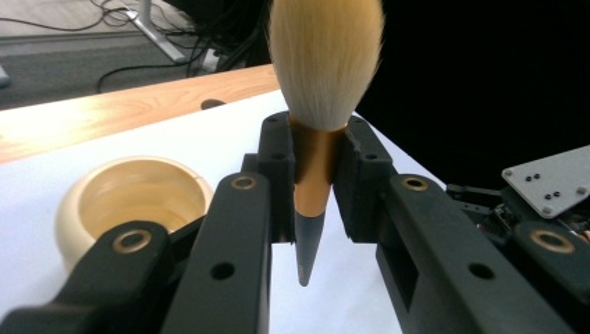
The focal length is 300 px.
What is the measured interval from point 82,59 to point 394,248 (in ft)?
5.91

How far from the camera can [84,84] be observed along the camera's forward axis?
1.33 m

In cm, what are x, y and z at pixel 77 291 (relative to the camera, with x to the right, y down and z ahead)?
(-3.5, 2.0, 4.8)

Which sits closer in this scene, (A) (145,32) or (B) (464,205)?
(B) (464,205)

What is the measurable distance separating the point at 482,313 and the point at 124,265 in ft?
0.19

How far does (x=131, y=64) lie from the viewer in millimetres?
1554

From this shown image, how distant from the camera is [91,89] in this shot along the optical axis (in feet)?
4.34

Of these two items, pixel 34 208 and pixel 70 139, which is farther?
pixel 70 139

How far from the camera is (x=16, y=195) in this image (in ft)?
0.89

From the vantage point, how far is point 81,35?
61.55 inches

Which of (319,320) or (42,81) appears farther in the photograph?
(42,81)

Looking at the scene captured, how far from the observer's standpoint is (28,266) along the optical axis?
238 mm

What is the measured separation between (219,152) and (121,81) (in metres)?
1.33

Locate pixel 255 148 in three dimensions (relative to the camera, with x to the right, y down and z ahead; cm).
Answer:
(-5.7, -2.7, 43.4)

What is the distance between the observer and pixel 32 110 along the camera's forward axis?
36.4 cm

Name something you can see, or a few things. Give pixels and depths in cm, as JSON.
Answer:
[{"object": "fluffy cream-bristled brush", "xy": [316, 139], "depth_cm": 9.7}]

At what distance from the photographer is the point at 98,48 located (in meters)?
1.54

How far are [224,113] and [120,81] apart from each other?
1255mm
